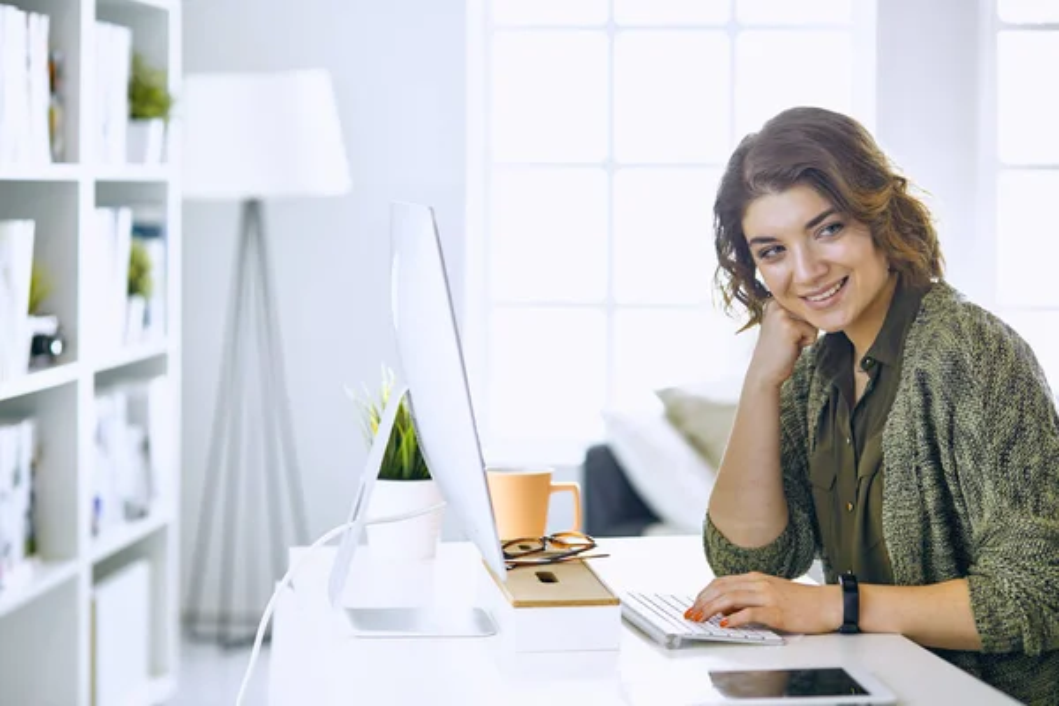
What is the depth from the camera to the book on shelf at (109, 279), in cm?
336.9
